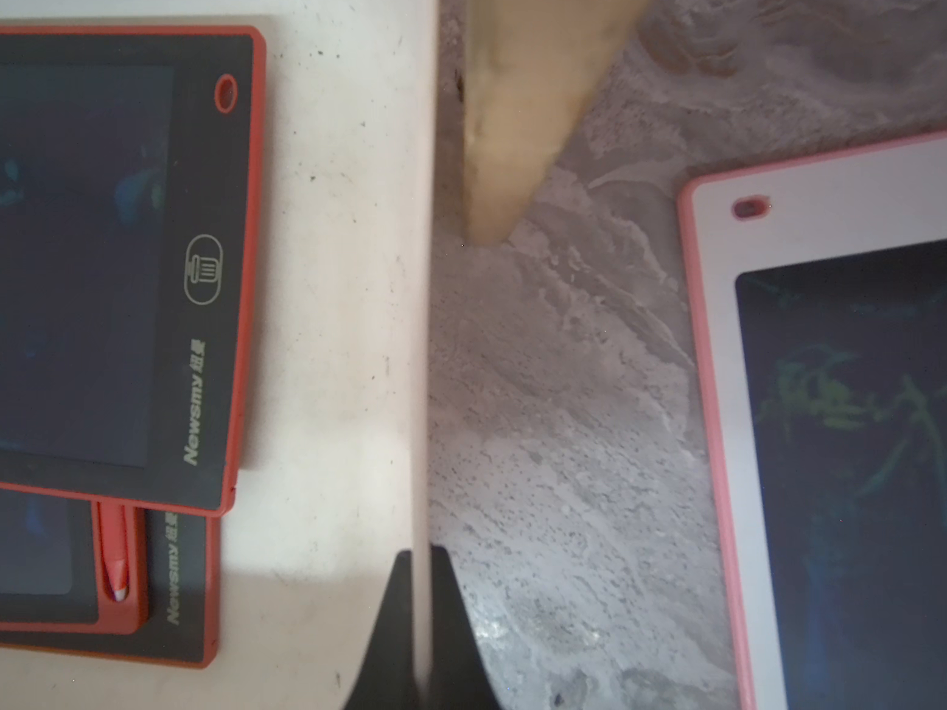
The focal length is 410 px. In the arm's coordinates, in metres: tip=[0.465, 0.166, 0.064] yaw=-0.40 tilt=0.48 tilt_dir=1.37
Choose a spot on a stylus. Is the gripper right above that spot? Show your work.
Stylus: pixel (113, 525)
Where the gripper would land: (432, 499)
Gap right in the image: about -0.102 m
Gap up in the image: about -0.005 m
Image right, in the arm's axes = (cos(yaw), sin(yaw)) = (cos(-0.40), sin(-0.40)) = (0.921, -0.389)
Image up, in the arm's axes = (-sin(yaw), cos(yaw)) = (0.389, 0.921)
Move = gap right * image right + gap up * image up = -0.102 * (0.921, -0.389) + (-0.005) * (0.389, 0.921) = (-0.096, 0.035) m
New position = tip + move = (0.465, 0.166) + (-0.096, 0.035) = (0.369, 0.201) m
Length of the move = sqrt((-0.096)^2 + 0.035^2) = 0.102 m
Lined up (within 0.02 m)? 0.102 >= 0.02, so no
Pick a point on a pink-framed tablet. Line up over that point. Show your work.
Pink-framed tablet: pixel (843, 251)
Where the gripper would land: (432, 499)
Gap right in the image: about 0.124 m
Gap up in the image: about 0.076 m
Image right, in the arm's axes = (cos(yaw), sin(yaw)) = (cos(-0.40), sin(-0.40)) = (0.921, -0.389)
Image up, in the arm's axes = (-sin(yaw), cos(yaw)) = (0.389, 0.921)
Move = gap right * image right + gap up * image up = 0.124 * (0.921, -0.389) + 0.076 * (0.389, 0.921) = (0.144, 0.022) m
New position = tip + move = (0.465, 0.166) + (0.144, 0.022) = (0.609, 0.188) m
Length of the move = sqrt(0.144^2 + 0.022^2) = 0.146 m
Already lined up (within 0.02 m)? 0.146 >= 0.02, so no
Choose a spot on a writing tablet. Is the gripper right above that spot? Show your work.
Writing tablet: pixel (44, 160)
Where the gripper would land: (432, 499)
Gap right in the image: about -0.121 m
Gap up in the image: about 0.103 m
Image right, in the arm's axes = (cos(yaw), sin(yaw)) = (cos(-0.40), sin(-0.40)) = (0.921, -0.389)
Image up, in the arm's axes = (-sin(yaw), cos(yaw)) = (0.389, 0.921)
Move = gap right * image right + gap up * image up = -0.121 * (0.921, -0.389) + 0.103 * (0.389, 0.921) = (-0.071, 0.142) m
New position = tip + move = (0.465, 0.166) + (-0.071, 0.142) = (0.394, 0.308) m
Length of the move = sqrt((-0.071)^2 + 0.142^2) = 0.159 m
Lined up (within 0.02 m)? 0.159 >= 0.02, so no
